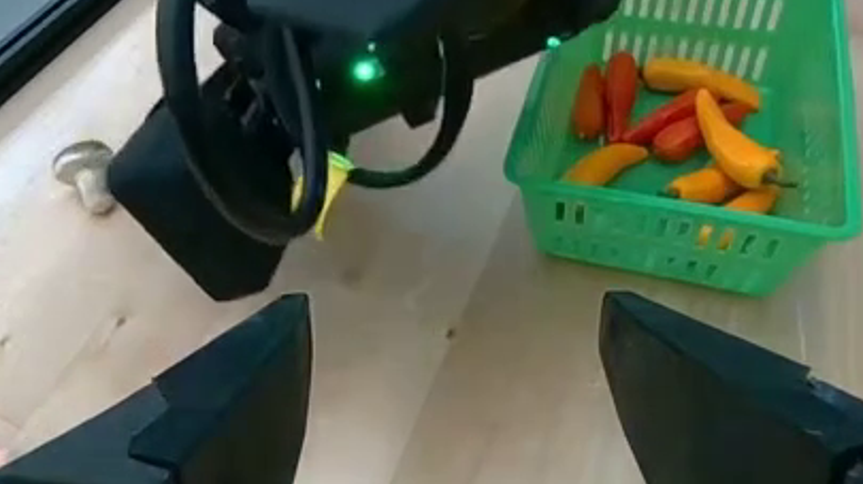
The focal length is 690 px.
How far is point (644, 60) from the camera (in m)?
0.344
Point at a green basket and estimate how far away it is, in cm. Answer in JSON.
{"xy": [746, 18], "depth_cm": 31.5}
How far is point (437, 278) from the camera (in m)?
0.286
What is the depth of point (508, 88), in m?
0.358
